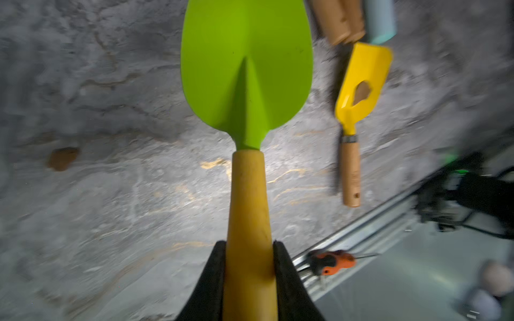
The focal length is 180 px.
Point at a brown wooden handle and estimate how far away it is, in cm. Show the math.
Pixel: (350, 155)
Edges: (349, 142), (351, 206)
Apparent span = sqrt((351 - 349)^2 + (206 - 142)^2) = 64 px
Physical span: about 8.0 cm
Distance = focal length * physical span / apparent span = 180 * 8.0 / 64 = 22.5 cm
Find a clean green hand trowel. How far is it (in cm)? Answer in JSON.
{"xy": [247, 52], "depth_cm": 9.5}
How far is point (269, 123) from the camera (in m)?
0.100
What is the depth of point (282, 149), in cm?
22.2
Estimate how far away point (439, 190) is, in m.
0.331
